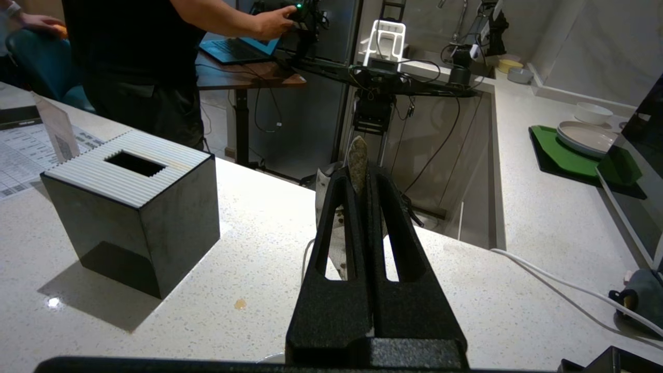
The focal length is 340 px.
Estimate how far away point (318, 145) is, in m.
1.78
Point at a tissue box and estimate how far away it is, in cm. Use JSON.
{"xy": [132, 192], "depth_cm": 36.4}
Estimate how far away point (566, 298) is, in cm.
50.8
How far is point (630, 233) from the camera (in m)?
0.61
